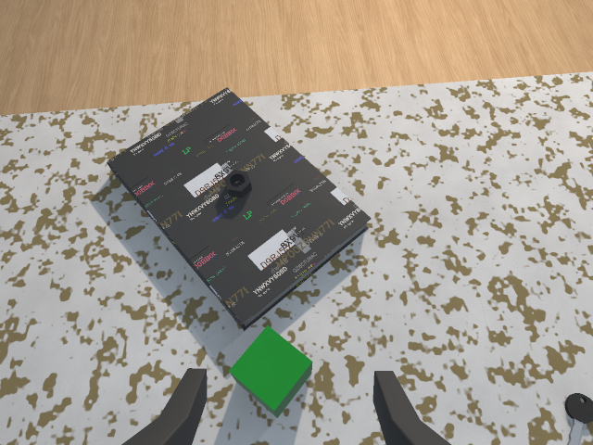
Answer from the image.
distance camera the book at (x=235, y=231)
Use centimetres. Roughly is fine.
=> ~36 centimetres
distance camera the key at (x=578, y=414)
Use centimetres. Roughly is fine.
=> ~31 centimetres
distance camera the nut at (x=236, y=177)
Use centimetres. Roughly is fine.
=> ~38 centimetres
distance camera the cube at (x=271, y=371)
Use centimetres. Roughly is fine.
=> ~29 centimetres
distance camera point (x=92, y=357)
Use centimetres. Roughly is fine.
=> ~34 centimetres
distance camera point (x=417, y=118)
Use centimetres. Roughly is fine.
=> ~44 centimetres
